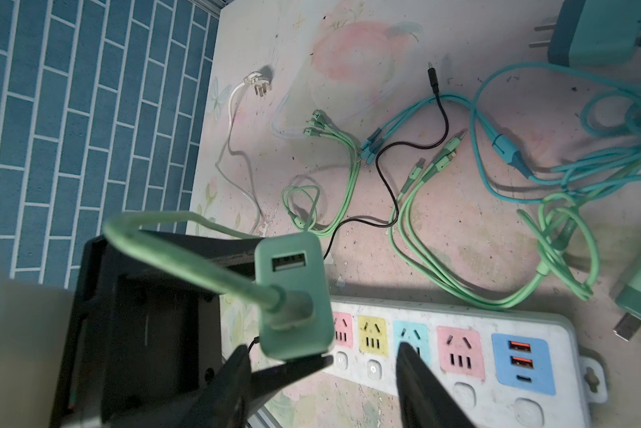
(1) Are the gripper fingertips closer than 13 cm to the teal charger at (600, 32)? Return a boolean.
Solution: False
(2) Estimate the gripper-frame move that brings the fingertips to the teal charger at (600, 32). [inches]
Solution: 7.9 in right, 4.1 in up, 6.1 in forward
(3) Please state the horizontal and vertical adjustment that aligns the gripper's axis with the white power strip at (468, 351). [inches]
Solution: 4.9 in right, 4.4 in down
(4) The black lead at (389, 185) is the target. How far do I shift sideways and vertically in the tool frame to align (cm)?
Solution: 8.6 cm right, 3.7 cm down
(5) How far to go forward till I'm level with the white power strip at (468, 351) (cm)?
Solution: Approx. 8.3 cm
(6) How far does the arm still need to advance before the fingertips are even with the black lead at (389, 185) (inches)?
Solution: Approx. 9.0 in
